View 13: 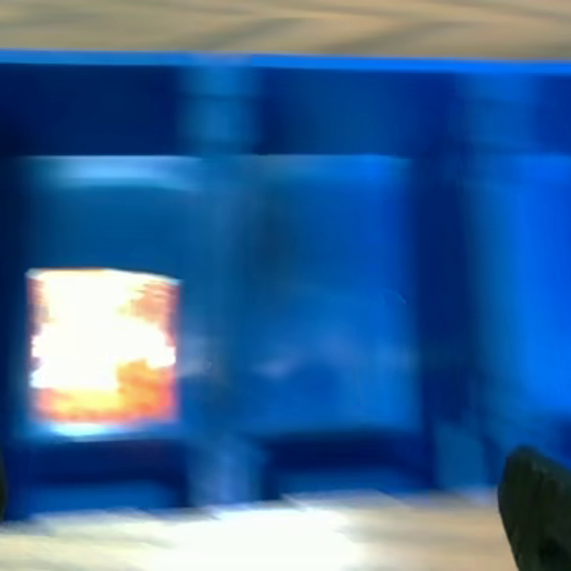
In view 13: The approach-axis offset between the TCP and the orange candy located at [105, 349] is 114 mm.
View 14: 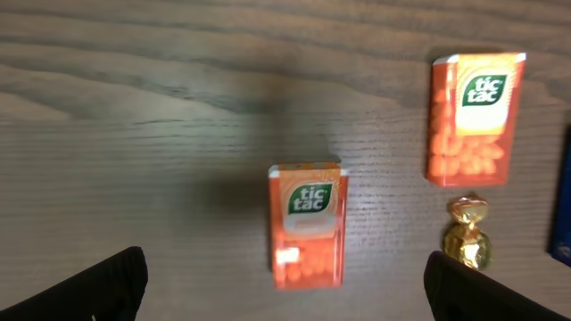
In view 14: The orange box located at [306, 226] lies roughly 46 mm from the fingertips.
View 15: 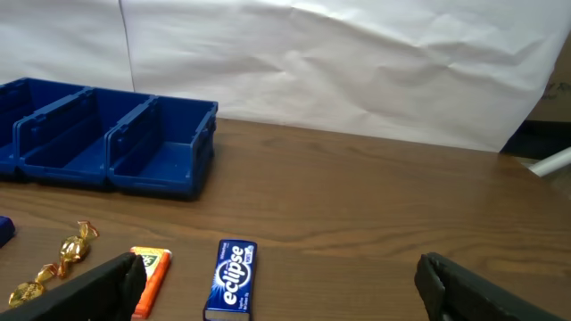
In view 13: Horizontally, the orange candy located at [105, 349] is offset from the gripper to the left.
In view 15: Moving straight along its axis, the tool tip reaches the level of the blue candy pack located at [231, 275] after 105 mm.
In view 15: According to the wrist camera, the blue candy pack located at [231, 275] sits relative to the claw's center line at 136 mm down.
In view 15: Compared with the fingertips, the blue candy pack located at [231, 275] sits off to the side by 49 mm to the left.
